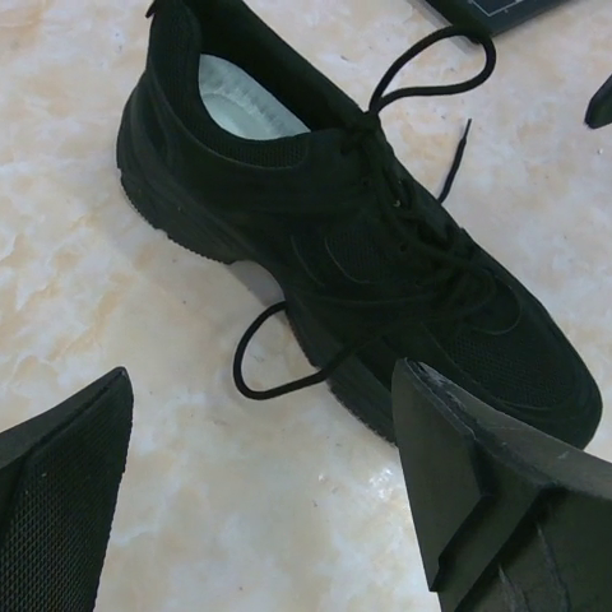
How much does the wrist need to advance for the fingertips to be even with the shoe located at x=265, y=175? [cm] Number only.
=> 10.6
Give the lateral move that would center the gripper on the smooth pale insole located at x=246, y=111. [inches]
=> left by 0.4
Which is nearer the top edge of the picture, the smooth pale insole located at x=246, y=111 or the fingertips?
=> the smooth pale insole located at x=246, y=111
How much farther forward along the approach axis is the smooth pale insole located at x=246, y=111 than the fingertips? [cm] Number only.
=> 15.9
